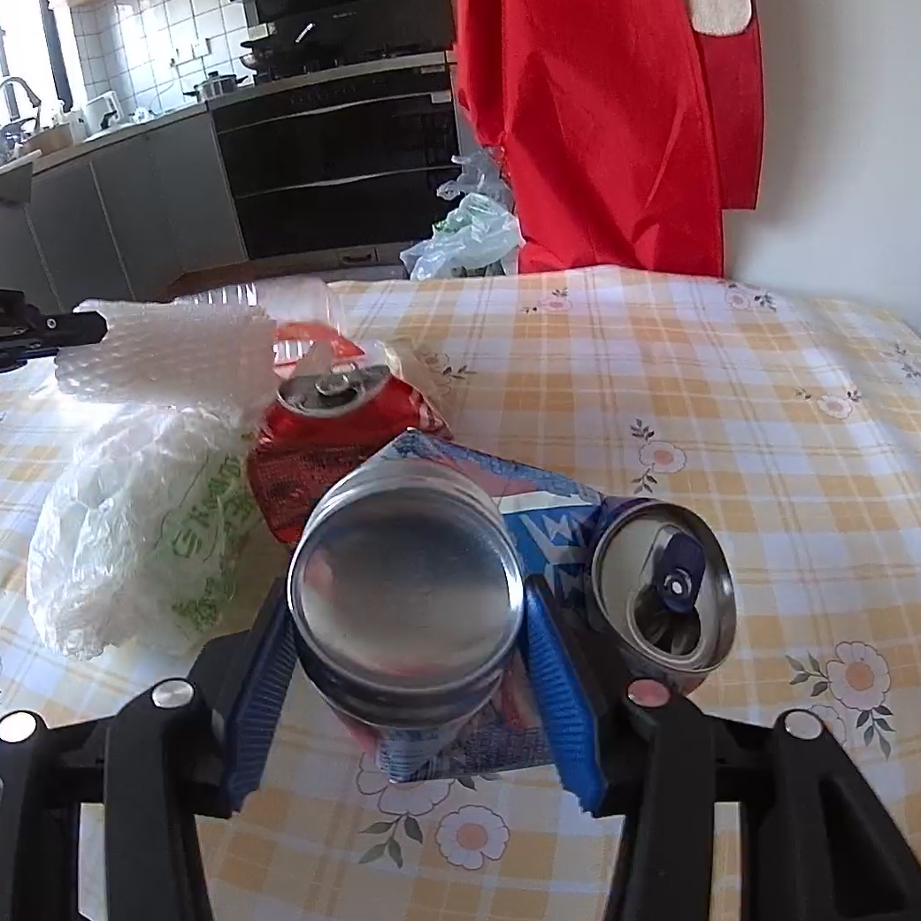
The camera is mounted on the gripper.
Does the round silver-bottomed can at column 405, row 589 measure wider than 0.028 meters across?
yes
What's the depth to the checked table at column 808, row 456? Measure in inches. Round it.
Maybe 11 inches.
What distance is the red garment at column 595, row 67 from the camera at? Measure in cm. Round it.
Estimated at 37 centimeters.
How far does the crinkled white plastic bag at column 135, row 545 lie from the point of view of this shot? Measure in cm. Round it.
Around 22 centimeters.
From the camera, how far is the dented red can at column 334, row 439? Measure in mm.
Close to 233 millimeters.
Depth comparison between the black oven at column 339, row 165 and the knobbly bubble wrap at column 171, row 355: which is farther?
The black oven is further away.
